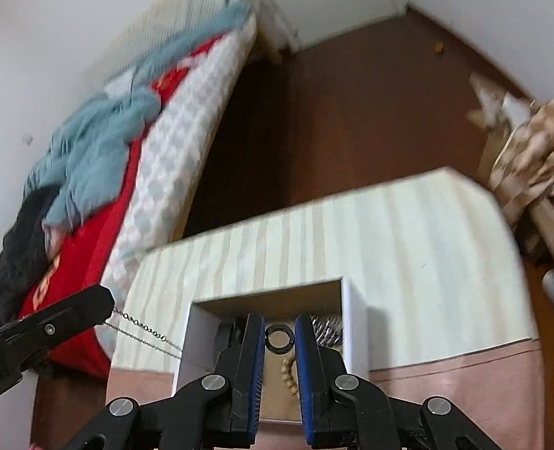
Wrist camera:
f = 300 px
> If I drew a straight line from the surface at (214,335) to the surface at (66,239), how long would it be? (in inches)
27.9in
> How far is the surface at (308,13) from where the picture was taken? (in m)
About 1.734m from the camera.
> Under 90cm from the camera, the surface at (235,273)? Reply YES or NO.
YES
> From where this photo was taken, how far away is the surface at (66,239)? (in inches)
It's roughly 29.3in from the lens.
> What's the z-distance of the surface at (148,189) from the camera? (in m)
Roughly 0.661m.
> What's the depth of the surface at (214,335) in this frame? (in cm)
About 32.2cm from the camera.
